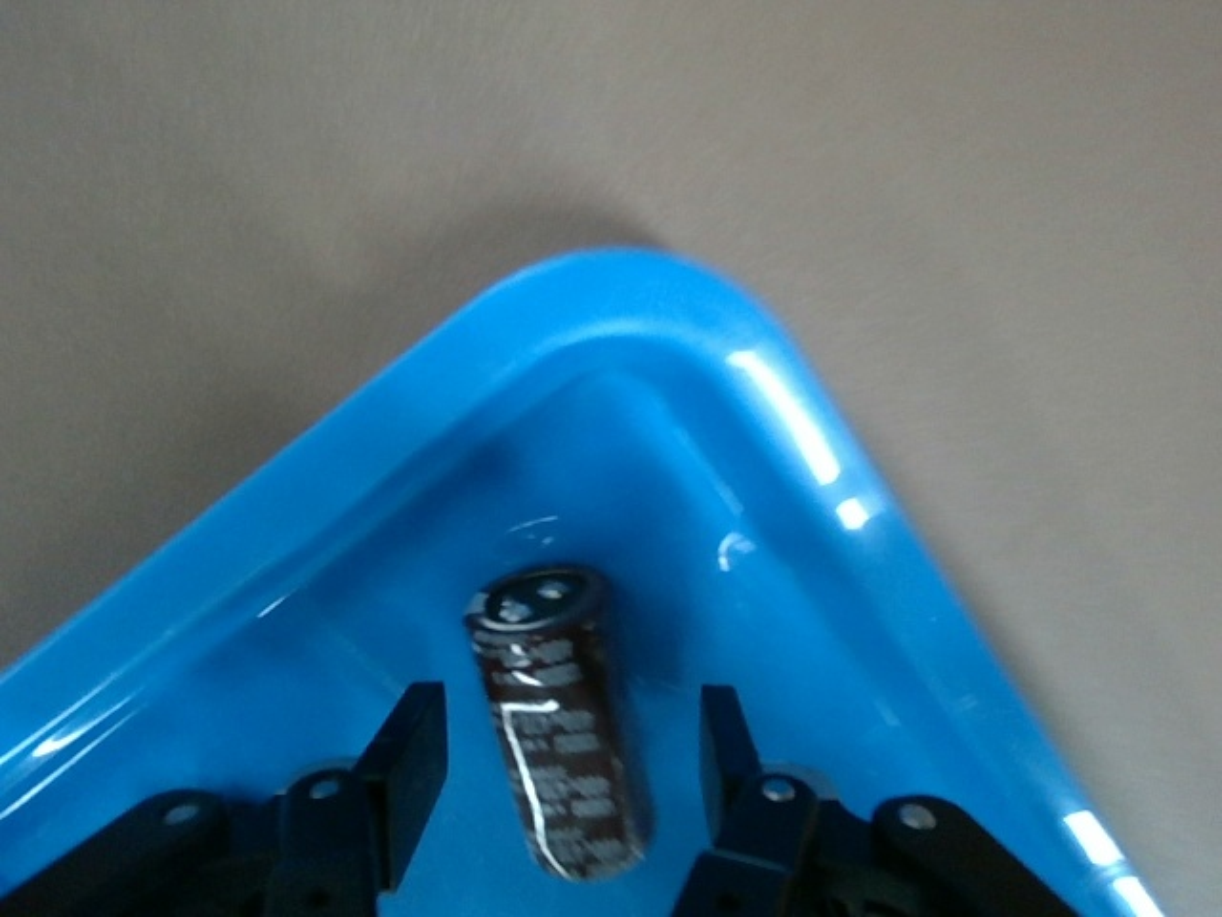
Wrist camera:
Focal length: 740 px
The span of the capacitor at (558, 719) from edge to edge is 2 centimetres.
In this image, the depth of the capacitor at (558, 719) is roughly 13 centimetres.
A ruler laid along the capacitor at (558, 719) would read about 6 centimetres.
